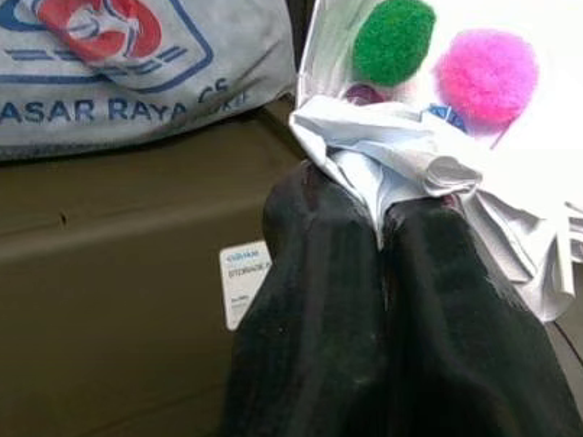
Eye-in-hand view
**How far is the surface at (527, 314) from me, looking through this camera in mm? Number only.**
67

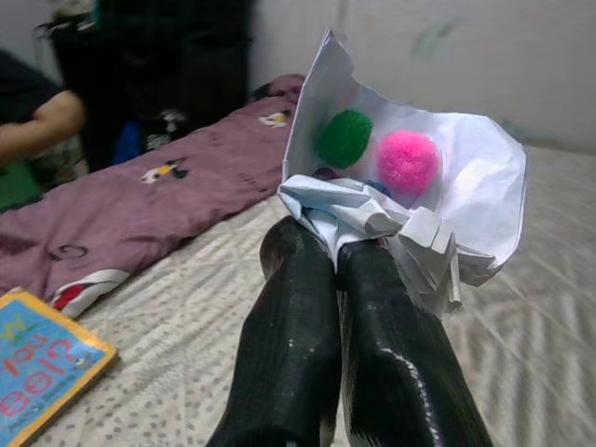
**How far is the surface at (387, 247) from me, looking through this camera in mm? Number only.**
87

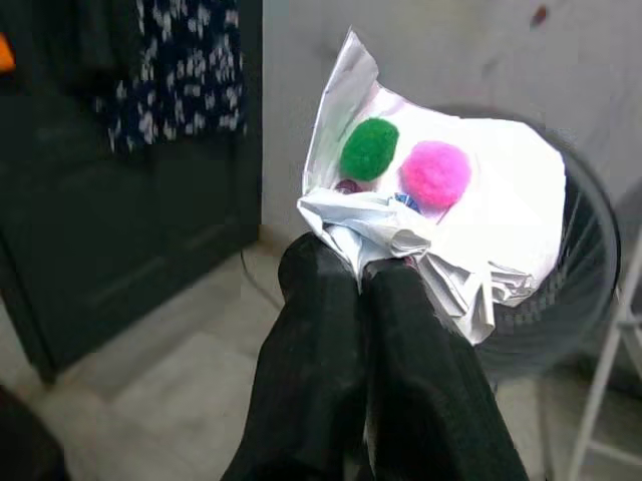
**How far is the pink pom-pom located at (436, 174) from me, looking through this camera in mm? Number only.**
114

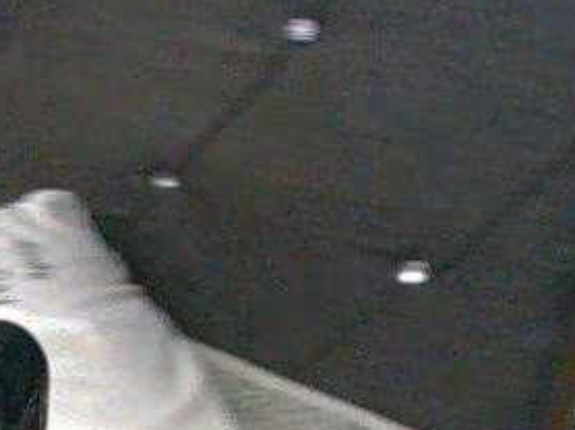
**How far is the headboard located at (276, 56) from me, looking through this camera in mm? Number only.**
734

